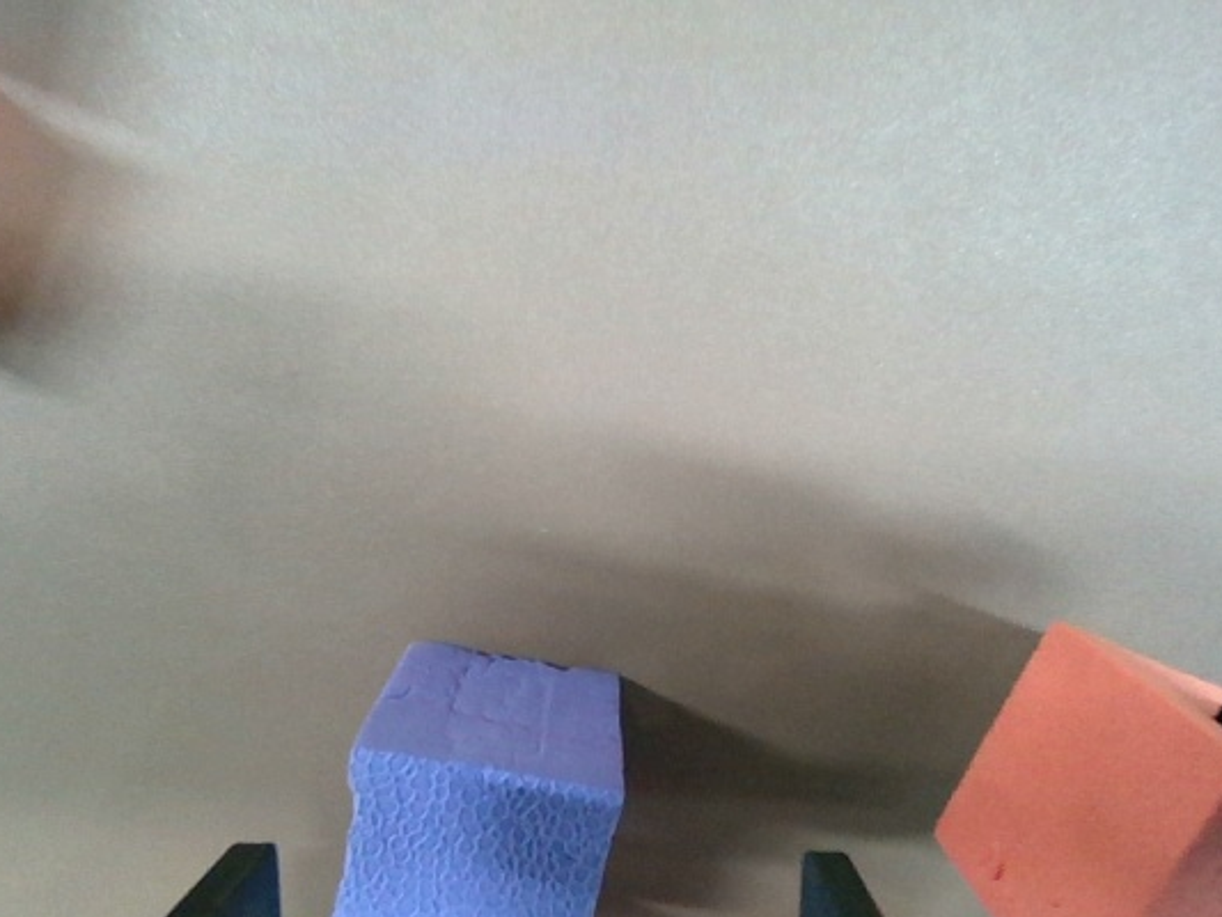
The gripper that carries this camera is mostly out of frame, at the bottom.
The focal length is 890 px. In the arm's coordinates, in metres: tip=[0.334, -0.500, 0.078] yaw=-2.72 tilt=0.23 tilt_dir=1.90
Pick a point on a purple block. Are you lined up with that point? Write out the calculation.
Purple block: at (491, 814)
Going straight down, the gripper lands at: (552, 816)
Error right in the image ~ -0.013 m
Error up in the image ~ 0.000 m
Image right, in the arm's axes = (cos(yaw), sin(yaw)) = (cos(-2.72), sin(-2.72)) = (-0.912, -0.409)
Image up, in the arm's axes = (-sin(yaw), cos(yaw)) = (0.409, -0.912)
Move = error right * image right + error up * image up = -0.013 * (-0.912, -0.409) + 0.000 * (0.409, -0.912) = (0.012, 0.005) m
Goal = tip + move = (0.334, -0.500) + (0.012, 0.005) = (0.346, -0.495) m
Distance to move = sqrt(0.012**2 + 0.005**2) = 0.013 m
Lined up (within 0.02 m)? 0.013 < 0.02, so yes
